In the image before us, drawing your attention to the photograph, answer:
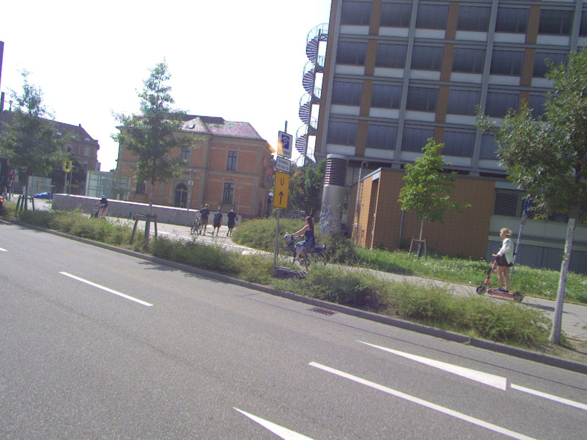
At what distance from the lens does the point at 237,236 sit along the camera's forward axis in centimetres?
1864

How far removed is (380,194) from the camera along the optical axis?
21.6 meters

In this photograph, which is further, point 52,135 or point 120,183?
point 120,183

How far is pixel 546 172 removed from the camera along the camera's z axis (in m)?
5.98

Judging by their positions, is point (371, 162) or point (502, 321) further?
point (371, 162)

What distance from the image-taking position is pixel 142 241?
532 inches

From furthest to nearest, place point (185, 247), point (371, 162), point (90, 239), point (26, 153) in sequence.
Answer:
point (371, 162), point (26, 153), point (90, 239), point (185, 247)

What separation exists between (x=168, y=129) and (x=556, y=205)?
36.5 feet

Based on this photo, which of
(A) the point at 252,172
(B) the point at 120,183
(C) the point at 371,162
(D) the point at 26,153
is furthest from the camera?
(A) the point at 252,172

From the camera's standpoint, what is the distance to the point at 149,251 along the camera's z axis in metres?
11.1

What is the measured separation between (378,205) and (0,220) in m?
20.1

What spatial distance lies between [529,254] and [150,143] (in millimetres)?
20115

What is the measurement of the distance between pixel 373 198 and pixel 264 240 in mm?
10408

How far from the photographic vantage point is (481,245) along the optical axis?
67.1 feet

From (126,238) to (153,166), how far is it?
265 centimetres

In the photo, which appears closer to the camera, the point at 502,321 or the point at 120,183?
the point at 502,321

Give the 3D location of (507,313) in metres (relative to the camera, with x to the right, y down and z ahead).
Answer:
(3.82, 1.61, 6.43)

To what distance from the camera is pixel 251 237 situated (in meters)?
17.4

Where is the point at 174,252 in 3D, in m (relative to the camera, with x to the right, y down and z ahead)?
(-3.50, 0.92, 10.63)

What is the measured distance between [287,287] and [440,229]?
15.4 meters

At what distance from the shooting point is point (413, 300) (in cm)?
670

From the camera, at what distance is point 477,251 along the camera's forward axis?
2051 cm

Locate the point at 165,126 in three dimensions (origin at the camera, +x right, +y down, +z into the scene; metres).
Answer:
(-4.35, -3.05, 12.40)
